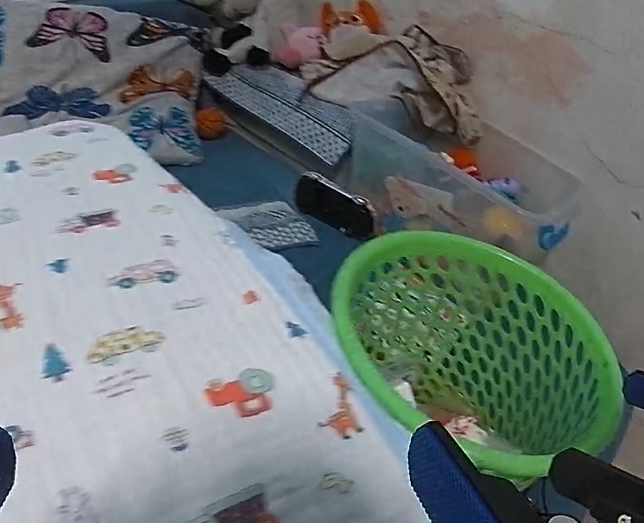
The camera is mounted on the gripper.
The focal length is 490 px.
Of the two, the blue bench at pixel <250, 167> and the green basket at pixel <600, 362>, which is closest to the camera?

the green basket

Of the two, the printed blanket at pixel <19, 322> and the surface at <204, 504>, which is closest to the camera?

the surface at <204, 504>

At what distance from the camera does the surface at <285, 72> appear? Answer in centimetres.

119.1 centimetres

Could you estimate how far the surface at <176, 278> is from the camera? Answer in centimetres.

35.4 centimetres

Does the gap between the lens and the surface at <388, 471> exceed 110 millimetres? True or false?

true

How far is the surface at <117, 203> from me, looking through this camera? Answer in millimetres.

418 millimetres

